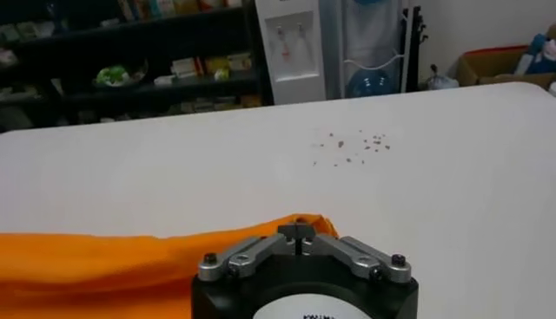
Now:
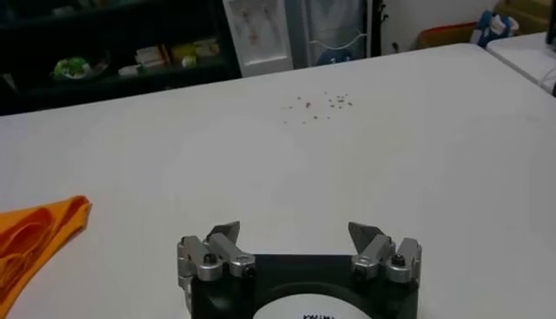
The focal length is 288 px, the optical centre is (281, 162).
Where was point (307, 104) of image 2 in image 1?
[340, 143]
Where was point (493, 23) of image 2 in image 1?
[547, 49]
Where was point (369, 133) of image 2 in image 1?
[408, 186]
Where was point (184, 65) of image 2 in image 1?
[216, 78]
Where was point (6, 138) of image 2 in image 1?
[41, 152]
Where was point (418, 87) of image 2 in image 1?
[465, 133]
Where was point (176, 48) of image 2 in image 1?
[210, 60]
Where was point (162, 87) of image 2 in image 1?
[194, 97]
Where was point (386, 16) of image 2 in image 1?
[425, 36]
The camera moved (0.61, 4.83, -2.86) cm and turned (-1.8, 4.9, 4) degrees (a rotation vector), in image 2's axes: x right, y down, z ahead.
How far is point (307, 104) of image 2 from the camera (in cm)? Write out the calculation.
Match in image 1: (340, 143)
Lens distortion: small
Corrected for the turn = (340, 143) rotated by (1.8, -4.9, -4) degrees = (313, 131)
Parallax in y = 131 − 104 = 27 px
Pixels from centre = 131 − 162 = -31 px
Depth = (focal length × move down − pixels from centre × move ahead) ÷ parallax = (288 × 4.83 − (-31) × (-2.86)) ÷ 27 = (1391.04 − 88.66) ÷ 27 = 1302.38 ÷ 27 = 48.2 cm
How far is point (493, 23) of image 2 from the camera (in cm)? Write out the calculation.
Match in image 1: (547, 49)
Lens distortion: small
Corrected for the turn = (547, 49) rotated by (1.8, -4.9, -4) degrees = (500, 30)
Parallax in x = 500 − 493 = 7 px, too small to triangulate
Depth by eye ≈ 147.7 cm
